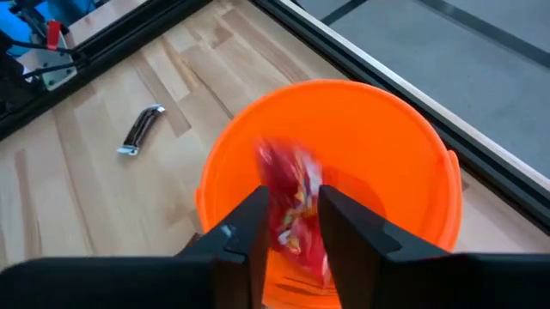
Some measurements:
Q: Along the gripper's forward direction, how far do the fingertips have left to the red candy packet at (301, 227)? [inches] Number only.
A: 1.7
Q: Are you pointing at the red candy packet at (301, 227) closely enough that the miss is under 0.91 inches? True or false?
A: false
